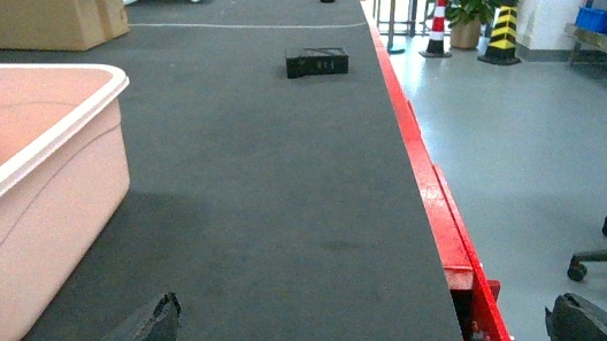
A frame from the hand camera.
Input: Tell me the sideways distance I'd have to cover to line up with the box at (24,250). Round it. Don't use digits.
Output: Left by nine inches.
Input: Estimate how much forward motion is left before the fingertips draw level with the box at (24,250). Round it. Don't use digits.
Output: Eight inches.
